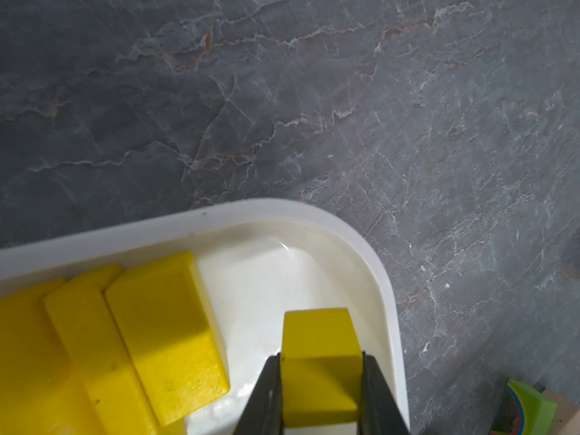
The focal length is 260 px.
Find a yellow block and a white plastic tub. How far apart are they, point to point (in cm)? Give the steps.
Yellow block: pixel (160, 306), depth ≈ 10.0 cm
White plastic tub: pixel (282, 257), depth ≈ 14.4 cm
Offset in the image plane ≈ 4.3 cm
Depth offset = 14.4 - 10.0 = 4.4 cm
Straight-line distance = √(offset in the image plane² + depth offset²) = √(4.3² + 4.4²) = 6.2 cm
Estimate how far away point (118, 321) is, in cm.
9.5
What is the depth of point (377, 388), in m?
0.076
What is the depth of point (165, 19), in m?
0.115
